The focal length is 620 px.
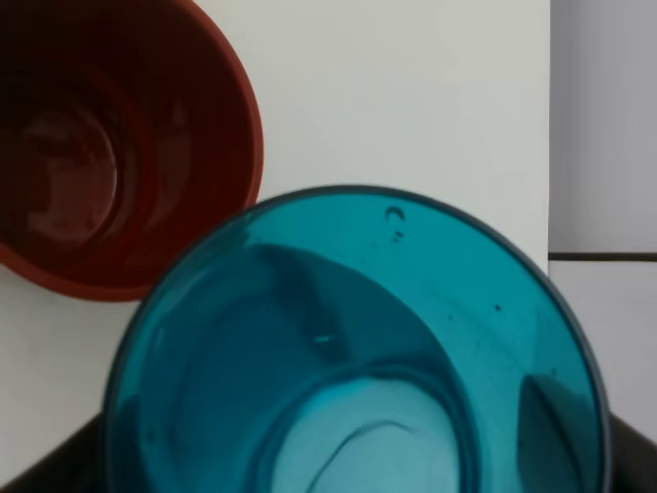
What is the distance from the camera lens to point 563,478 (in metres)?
0.10

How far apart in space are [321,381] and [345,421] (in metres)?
0.01

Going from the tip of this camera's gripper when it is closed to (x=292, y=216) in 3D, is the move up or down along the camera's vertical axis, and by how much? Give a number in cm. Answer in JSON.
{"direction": "up", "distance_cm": 3.6}

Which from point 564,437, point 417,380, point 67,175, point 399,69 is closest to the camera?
point 564,437

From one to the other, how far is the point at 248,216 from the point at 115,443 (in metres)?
0.04

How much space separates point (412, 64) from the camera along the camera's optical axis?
0.33m

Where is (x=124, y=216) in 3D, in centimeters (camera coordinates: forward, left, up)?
(23.4, 7.7, 1.2)

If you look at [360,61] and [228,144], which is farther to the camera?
[360,61]

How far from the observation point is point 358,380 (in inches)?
6.17

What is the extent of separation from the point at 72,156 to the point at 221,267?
0.14 meters

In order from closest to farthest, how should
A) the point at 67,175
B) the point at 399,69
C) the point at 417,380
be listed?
the point at 417,380 → the point at 67,175 → the point at 399,69

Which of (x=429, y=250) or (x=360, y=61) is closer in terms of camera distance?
(x=429, y=250)

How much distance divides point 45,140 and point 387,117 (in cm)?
16.5

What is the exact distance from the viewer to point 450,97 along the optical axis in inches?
13.60

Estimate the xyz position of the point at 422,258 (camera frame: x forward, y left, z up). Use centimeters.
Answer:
(12.6, -1.9, -0.2)

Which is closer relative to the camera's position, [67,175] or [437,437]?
[437,437]

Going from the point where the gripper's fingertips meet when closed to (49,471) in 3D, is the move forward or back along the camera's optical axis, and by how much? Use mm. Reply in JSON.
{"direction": "back", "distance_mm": 36}

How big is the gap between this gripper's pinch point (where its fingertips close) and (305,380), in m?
0.04

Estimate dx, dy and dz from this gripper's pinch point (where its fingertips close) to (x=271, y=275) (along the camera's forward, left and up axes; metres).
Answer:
(0.008, 0.015, 0.024)

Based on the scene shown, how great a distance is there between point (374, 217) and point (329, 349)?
44 mm

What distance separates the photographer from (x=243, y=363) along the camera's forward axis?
0.14 metres

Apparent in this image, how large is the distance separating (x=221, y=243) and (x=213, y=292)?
1.2cm

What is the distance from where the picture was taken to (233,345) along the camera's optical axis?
0.435 ft

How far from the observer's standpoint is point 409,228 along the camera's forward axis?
4.76 inches

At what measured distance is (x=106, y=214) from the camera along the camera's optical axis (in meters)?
0.24

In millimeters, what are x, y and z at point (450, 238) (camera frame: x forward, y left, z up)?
(119, -23, 2)

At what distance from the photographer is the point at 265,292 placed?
131 millimetres
